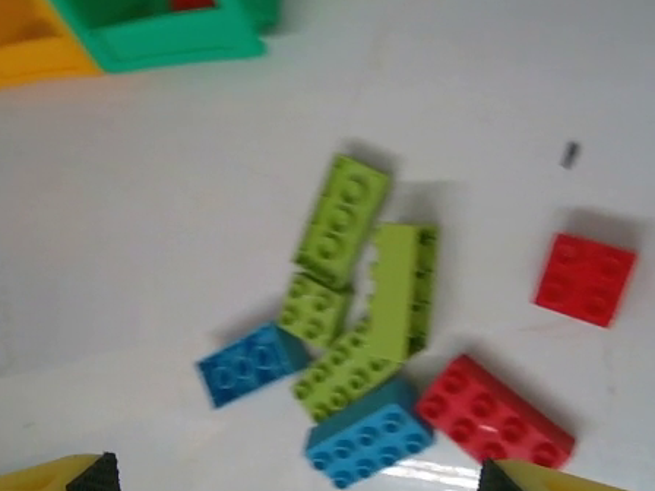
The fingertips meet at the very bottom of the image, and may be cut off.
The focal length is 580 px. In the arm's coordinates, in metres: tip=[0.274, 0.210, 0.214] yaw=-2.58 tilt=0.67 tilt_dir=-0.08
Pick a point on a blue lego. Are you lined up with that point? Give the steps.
Blue lego: at (266, 355)
Where the gripper would land if it went straight down: (533, 323)
Error right in the image ≈ -0.136 m
Error up in the image ≈ -0.029 m
Image right, in the arm's axes = (cos(yaw), sin(yaw)) = (cos(-2.58), sin(-2.58)) = (-0.846, -0.533)
Image up, in the arm's axes = (-sin(yaw), cos(yaw)) = (0.533, -0.846)
Move = error right × image right + error up × image up = -0.136 × (-0.846, -0.533) + (-0.029) × (0.533, -0.846) = (0.100, 0.097) m
New position = tip + move = (0.274, 0.210) + (0.100, 0.097) = (0.374, 0.307) m
Distance to move = √(0.100² + 0.097²) = 0.139 m
Lined up (within 0.02 m)? 0.139 ≥ 0.02, so no
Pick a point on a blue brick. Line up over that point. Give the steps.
Blue brick: at (376, 431)
Where the gripper would land if it went straight down: (533, 323)
Error right in the image ≈ -0.064 m
Error up in the image ≈ -0.055 m
Image right, in the arm's axes = (cos(yaw), sin(yaw)) = (cos(-2.58), sin(-2.58)) = (-0.846, -0.533)
Image up, in the arm's axes = (-sin(yaw), cos(yaw)) = (0.533, -0.846)
Move = error right × image right + error up × image up = -0.064 × (-0.846, -0.533) + (-0.055) × (0.533, -0.846) = (0.025, 0.081) m
New position = tip + move = (0.274, 0.210) + (0.025, 0.081) = (0.299, 0.291) m
Distance to move = √(0.025² + 0.081²) = 0.085 m
Lined up already (within 0.02 m)? 0.085 ≥ 0.02, so no
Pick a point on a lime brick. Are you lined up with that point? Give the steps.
Lime brick: at (350, 199)
Where the gripper would land if it went straight down: (533, 323)
Error right in the image ≈ -0.090 m
Error up in the image ≈ 0.058 m
Image right, in the arm's axes = (cos(yaw), sin(yaw)) = (cos(-2.58), sin(-2.58)) = (-0.846, -0.533)
Image up, in the arm's axes = (-sin(yaw), cos(yaw)) = (0.533, -0.846)
Move = error right × image right + error up × image up = -0.090 × (-0.846, -0.533) + 0.058 × (0.533, -0.846) = (0.107, -0.001) m
New position = tip + move = (0.274, 0.210) + (0.107, -0.001) = (0.381, 0.209) m
Distance to move = √(0.107² + (-0.001)²) = 0.107 m
Lined up (within 0.02 m)? 0.107 ≥ 0.02, so no
